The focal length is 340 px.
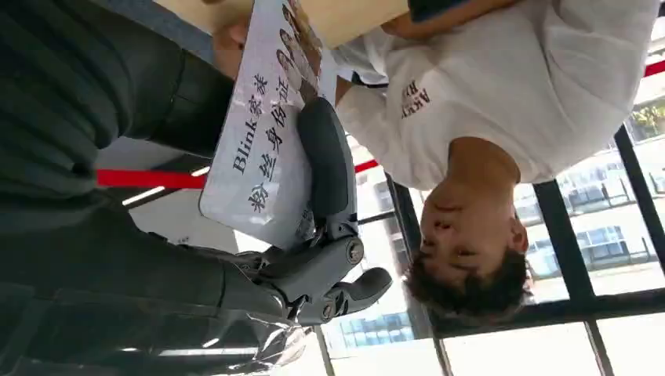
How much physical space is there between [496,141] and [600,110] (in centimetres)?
15.3

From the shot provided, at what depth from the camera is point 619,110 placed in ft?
1.735

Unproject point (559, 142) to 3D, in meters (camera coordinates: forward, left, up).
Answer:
(0.568, -0.382, 0.080)

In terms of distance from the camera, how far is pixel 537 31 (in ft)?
1.830

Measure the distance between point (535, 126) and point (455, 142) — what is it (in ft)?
0.439

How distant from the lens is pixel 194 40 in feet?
5.448

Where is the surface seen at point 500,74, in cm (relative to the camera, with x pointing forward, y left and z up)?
(58.1, -28.9, 20.1)

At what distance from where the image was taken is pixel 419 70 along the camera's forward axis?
26.20 inches

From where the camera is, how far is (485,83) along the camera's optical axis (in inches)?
23.35

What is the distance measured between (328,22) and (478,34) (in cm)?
26.8

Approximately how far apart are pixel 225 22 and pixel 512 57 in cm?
47.0

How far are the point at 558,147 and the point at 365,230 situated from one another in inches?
127.58

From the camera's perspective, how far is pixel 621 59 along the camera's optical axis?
49.9 cm

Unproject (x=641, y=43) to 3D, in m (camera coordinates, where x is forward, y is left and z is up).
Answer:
(0.488, -0.446, 0.213)

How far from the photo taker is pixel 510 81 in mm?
576

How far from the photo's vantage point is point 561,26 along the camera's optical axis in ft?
1.706

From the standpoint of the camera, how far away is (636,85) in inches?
20.33

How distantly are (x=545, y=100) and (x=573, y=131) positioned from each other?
0.068 meters
